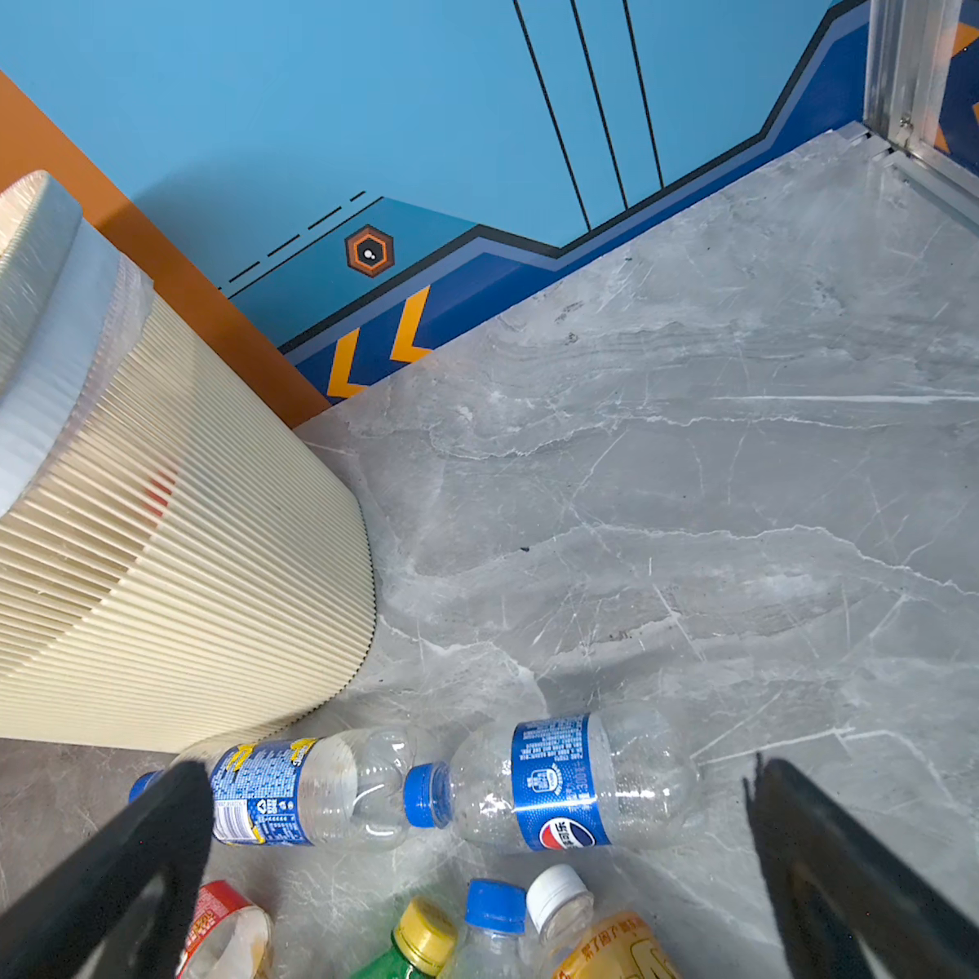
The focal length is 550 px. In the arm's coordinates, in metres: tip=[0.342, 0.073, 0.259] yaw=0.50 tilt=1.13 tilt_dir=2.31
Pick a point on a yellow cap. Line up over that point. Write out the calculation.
Yellow cap: at (424, 932)
Where the gripper would land: (694, 849)
Error right in the picture ≈ -0.131 m
Error up in the picture ≈ -0.031 m
Picture right, in the arm's axes = (cos(yaw), sin(yaw)) = (cos(0.50), sin(0.50)) = (0.878, 0.479)
Picture up, in the arm's axes = (-sin(yaw), cos(yaw)) = (-0.479, 0.878)
Move = error right · picture right + error up · picture up = -0.131 · (0.878, 0.479) + (-0.031) · (-0.479, 0.878) = (-0.100, -0.090) m
Goal = tip + move = (0.342, 0.073) + (-0.100, -0.090) = (0.242, -0.017) m
Length of the move = √((-0.100)² + (-0.090)²) = 0.135 m
Lined up before moving (within 0.02 m)? 0.135 ≥ 0.02, so no
